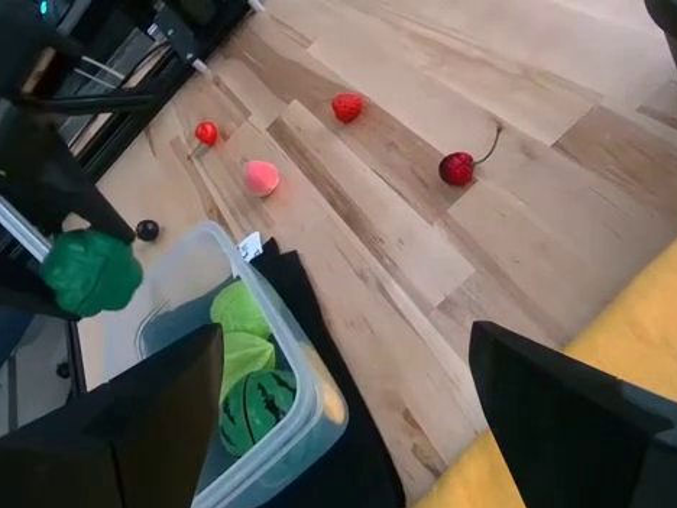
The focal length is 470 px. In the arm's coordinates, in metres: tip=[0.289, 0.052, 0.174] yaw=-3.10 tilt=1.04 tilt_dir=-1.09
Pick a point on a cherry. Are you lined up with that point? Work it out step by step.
Cherry: pixel (459, 168)
Spot straight below the gripper: (544, 448)
Gap right in the image ≈ -0.008 m
Gap up in the image ≈ 0.176 m
Image right, in the arm's axes = (cos(yaw), sin(yaw)) = (cos(-3.10), sin(-3.10)) = (-0.999, -0.042)
Image up, in the arm's axes = (-sin(yaw), cos(yaw)) = (0.042, -0.999)
Move = gap right × image right + gap up × image up = -0.008 × (-0.999, -0.042) + 0.176 × (0.042, -0.999) = (0.015, -0.175) m
Target = tip + move = (0.289, 0.052) + (0.015, -0.175) = (0.304, -0.123) m
Length of the move = √(0.015² + (-0.175)²) = 0.176 m
Lined up (within 0.02 m)? 0.176 ≥ 0.02, so no
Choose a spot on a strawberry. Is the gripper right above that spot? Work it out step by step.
Strawberry: pixel (346, 106)
Spot straight below the gripper: (544, 448)
Gap right in the image ≈ -0.086 m
Gap up in the image ≈ 0.284 m
Image right, in the arm's axes = (cos(yaw), sin(yaw)) = (cos(-3.10), sin(-3.10)) = (-0.999, -0.042)
Image up, in the arm's axes = (-sin(yaw), cos(yaw)) = (0.042, -0.999)
Move = gap right × image right + gap up × image up = -0.086 × (-0.999, -0.042) + 0.284 × (0.042, -0.999) = (0.098, -0.280) m
Target = tip + move = (0.289, 0.052) + (0.098, -0.280) = (0.387, -0.228) m
Length of the move = √(0.098² + (-0.280)²) = 0.297 m
Lined up (within 0.02 m)? 0.297 ≥ 0.02, so no
